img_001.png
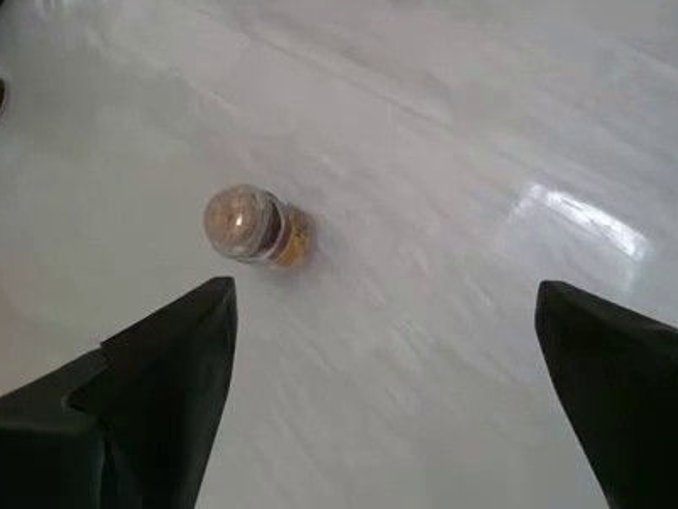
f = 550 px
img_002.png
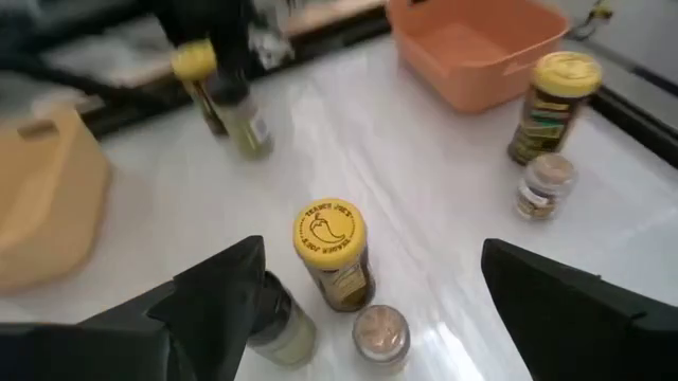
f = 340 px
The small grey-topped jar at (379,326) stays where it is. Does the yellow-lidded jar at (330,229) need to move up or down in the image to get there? Down.
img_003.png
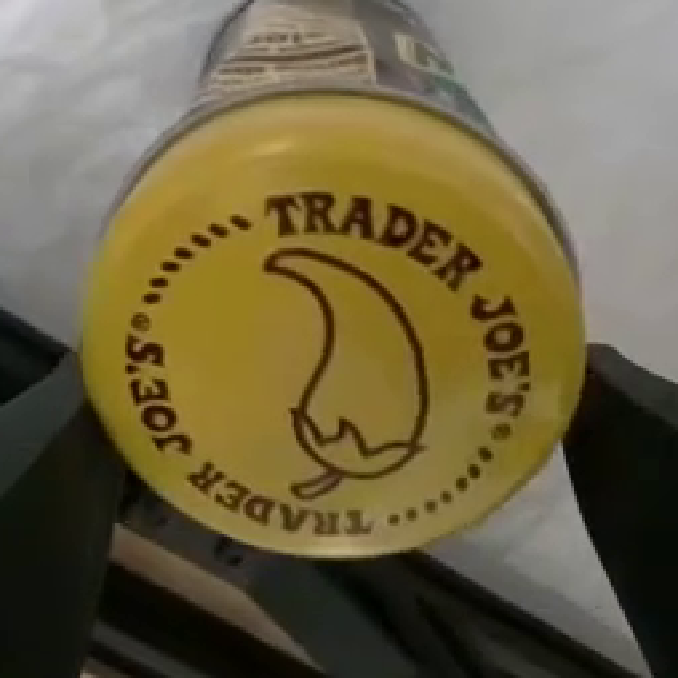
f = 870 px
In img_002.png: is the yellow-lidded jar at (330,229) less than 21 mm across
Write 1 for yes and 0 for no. 0
